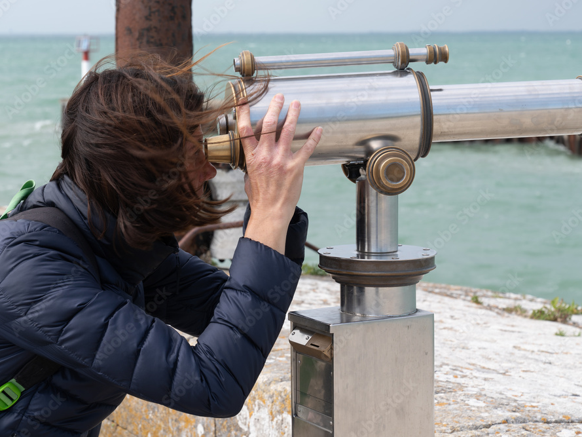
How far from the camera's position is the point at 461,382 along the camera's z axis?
2.06 metres

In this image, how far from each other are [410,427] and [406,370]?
0.37 ft

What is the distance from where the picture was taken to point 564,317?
3.35 meters

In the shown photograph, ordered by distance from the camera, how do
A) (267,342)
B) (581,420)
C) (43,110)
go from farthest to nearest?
1. (43,110)
2. (581,420)
3. (267,342)

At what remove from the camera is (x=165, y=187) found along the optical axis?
46.2 inches

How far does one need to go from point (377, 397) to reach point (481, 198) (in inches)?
533

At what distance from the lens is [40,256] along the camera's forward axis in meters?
1.10

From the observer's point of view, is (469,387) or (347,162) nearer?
(347,162)

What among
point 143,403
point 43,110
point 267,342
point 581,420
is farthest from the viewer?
point 43,110

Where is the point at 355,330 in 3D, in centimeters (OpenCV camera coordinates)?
(12, 21, 121)

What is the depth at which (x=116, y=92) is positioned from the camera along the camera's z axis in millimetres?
1180

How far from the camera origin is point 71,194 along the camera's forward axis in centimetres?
121

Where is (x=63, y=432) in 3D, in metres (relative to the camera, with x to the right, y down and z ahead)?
(-0.42, 0.40, 1.23)

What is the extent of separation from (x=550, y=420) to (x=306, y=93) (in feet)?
3.95

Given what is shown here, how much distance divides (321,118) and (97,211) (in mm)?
438

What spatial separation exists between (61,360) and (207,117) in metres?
0.49

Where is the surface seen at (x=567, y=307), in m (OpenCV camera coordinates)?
(1.49, 0.48, 3.53)

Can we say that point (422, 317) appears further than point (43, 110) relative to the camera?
No

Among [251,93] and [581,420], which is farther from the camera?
[581,420]

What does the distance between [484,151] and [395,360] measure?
20.7 m

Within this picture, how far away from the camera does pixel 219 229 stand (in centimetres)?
404

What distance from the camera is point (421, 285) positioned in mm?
4135

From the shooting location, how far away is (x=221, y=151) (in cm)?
117
